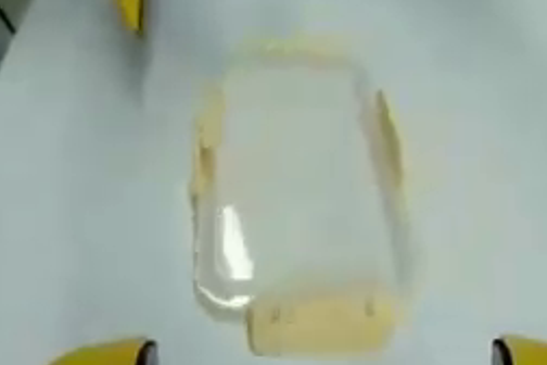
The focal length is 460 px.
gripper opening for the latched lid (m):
0.116
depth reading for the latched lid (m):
0.246
